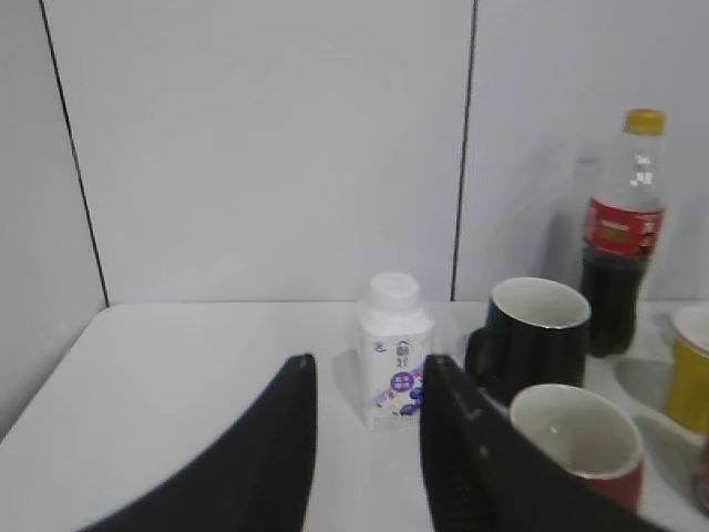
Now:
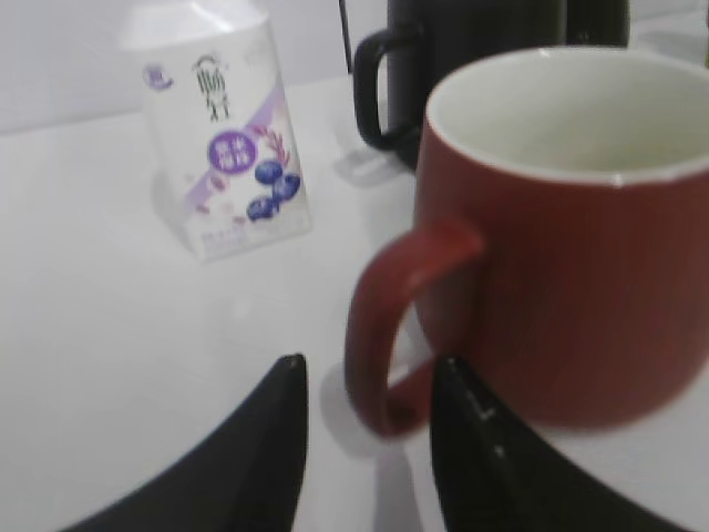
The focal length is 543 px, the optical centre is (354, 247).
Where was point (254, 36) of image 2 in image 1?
[426, 334]
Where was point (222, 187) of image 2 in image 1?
[392, 397]
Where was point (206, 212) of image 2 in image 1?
[380, 407]
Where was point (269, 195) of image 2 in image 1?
[413, 404]
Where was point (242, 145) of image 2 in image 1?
[407, 379]
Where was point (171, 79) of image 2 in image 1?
[385, 348]
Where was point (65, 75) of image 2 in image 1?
[282, 278]
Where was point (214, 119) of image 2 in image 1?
[398, 366]
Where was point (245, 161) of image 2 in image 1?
[407, 386]
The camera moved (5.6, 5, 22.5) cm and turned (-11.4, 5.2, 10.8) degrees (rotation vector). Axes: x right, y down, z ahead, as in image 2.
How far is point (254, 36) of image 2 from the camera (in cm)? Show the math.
In image 1: (426, 334)
Lens distortion: small
With the camera's turn undone = (426, 334) rotated by (11.4, -5.2, -10.8) degrees = (381, 215)
Parallax in y = 215 - 36 = 179 px
Pixels from centre = 215 - 247 = -32 px
Depth = (focal length · move down - pixels from centre · move ahead) / parallax = (543 · 5 - (-32) · 22.5) / 179 = (2715 - (-720)) / 179 = 3435 / 179 = 19.2 cm
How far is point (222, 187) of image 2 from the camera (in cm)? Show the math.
In image 1: (392, 397)
Lens distortion: small
With the camera's turn undone = (392, 397) rotated by (11.4, -5.2, -10.8) degrees = (359, 281)
Parallax in x = 359 - 222 = 137 px
Pixels from centre = 359 - 354 = 5 px
Depth = (focal length · move right - pixels from centre · move ahead) / parallax = (543 · 5.6 - 5 · 22.5) / 137 = (3040.8 - 112.5) / 137 = 2928.3 / 137 = 21.4 cm
